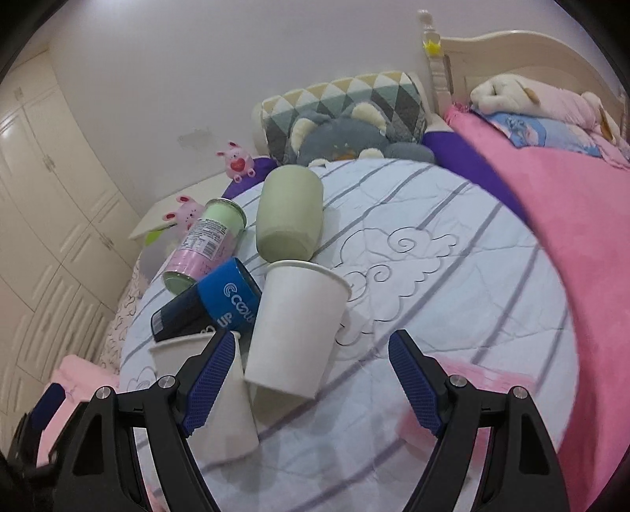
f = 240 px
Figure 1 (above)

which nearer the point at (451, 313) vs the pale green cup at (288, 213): point at (451, 313)
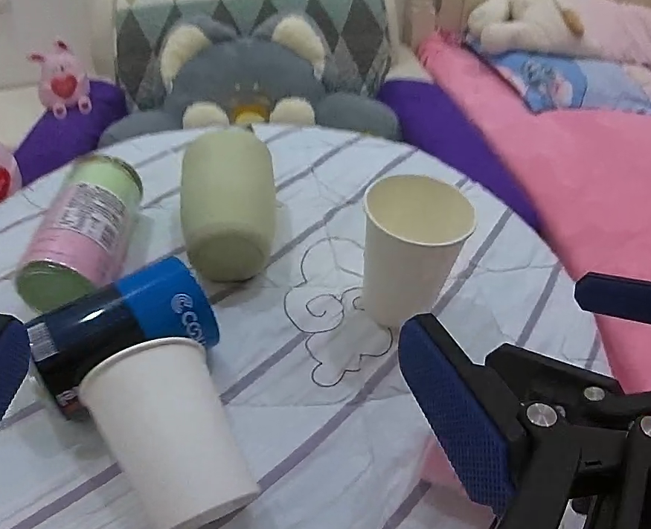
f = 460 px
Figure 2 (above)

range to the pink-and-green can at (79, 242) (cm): 26.1
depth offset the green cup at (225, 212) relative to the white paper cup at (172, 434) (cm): 11.1
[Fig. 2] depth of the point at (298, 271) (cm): 34.0
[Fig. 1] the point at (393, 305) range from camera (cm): 19.3
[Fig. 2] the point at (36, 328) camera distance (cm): 20.9
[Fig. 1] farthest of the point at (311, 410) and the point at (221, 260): point at (221, 260)
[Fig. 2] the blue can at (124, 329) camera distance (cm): 22.3
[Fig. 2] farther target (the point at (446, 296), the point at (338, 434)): point at (446, 296)
